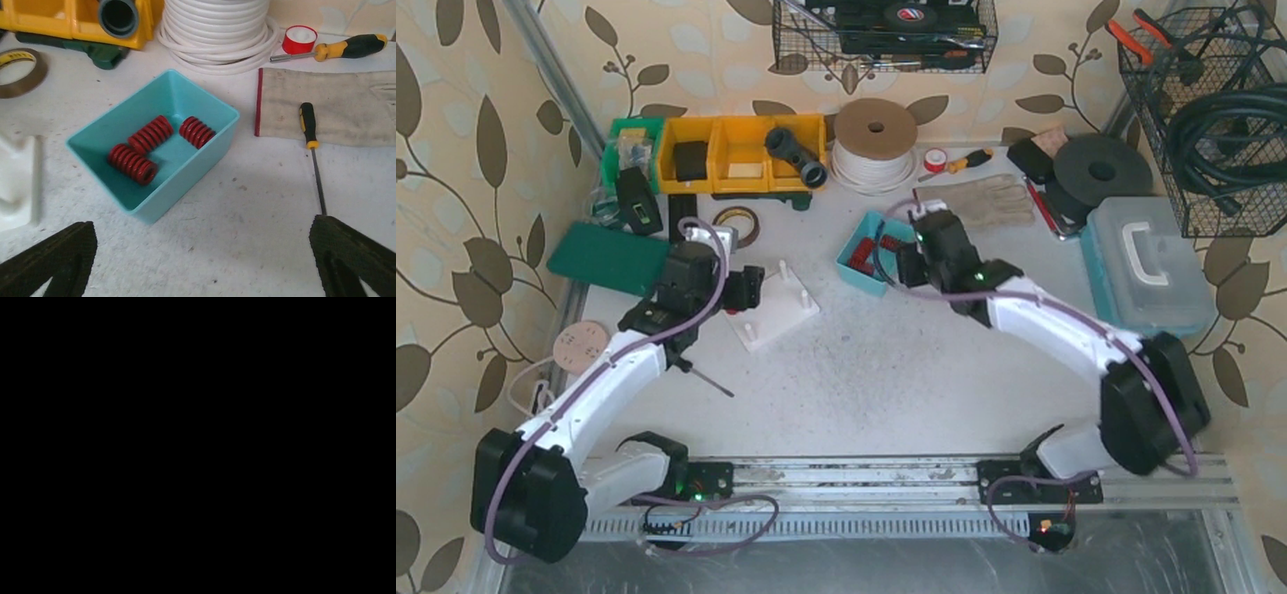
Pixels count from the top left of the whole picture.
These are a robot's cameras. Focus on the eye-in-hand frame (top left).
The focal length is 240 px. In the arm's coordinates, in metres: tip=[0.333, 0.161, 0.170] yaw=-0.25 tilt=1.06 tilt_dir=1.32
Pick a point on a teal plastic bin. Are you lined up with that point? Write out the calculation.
Teal plastic bin: at (158, 198)
Where the gripper would land if lowered straight down: (201, 274)
Gap right in the image ≈ -0.037 m
Gap up in the image ≈ 0.055 m
Image right, in the arm's axes = (cos(yaw), sin(yaw)) = (cos(-0.25), sin(-0.25)) = (0.969, -0.247)
Image up, in the arm's axes = (-sin(yaw), cos(yaw)) = (0.247, 0.969)
Move = gap right * image right + gap up * image up = -0.037 * (0.969, -0.247) + 0.055 * (0.247, 0.969) = (-0.022, 0.062) m
Target = tip + move = (0.333, 0.161) + (-0.022, 0.062) = (0.311, 0.223) m
Length of the move = sqrt((-0.022)^2 + 0.062^2) = 0.066 m
Lined up (within 0.02 m)? 0.066 >= 0.02, so no
